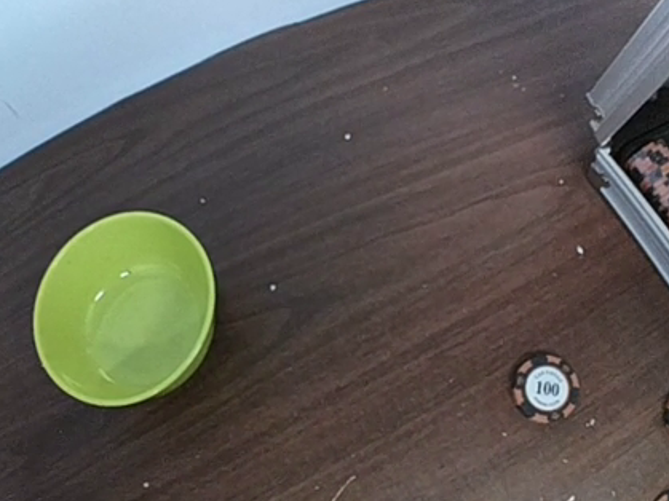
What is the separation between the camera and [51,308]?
0.289m

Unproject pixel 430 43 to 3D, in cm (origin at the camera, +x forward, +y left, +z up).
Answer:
(41.5, -7.6, 17.0)

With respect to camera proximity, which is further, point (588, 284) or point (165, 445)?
point (588, 284)

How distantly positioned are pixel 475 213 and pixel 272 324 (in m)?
0.149

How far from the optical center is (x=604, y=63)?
39.8 centimetres

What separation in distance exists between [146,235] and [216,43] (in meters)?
0.200

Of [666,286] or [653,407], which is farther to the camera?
[666,286]

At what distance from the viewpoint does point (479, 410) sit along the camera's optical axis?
0.949 feet

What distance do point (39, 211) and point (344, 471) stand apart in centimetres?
29.4

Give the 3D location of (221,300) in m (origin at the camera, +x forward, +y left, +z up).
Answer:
(0.331, 0.071, -0.031)

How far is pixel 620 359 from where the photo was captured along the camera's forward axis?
0.294 meters

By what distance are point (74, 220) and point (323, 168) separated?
18.8cm

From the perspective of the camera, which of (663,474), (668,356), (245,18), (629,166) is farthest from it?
(245,18)

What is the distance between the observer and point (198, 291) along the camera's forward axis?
12.30 inches

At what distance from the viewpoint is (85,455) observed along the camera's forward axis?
29.4 centimetres

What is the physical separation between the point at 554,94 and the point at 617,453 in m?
0.269

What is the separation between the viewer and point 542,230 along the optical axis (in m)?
0.336

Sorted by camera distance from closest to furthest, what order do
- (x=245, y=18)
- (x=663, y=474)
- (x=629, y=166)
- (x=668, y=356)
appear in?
(x=663, y=474) < (x=668, y=356) < (x=629, y=166) < (x=245, y=18)

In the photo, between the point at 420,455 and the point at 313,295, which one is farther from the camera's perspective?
the point at 313,295

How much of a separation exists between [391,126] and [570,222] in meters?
0.143

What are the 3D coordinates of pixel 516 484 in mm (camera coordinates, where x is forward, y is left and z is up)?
(269, -100, -131)

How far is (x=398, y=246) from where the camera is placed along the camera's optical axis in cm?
33.8

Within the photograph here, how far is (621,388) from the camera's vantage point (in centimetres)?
28.6
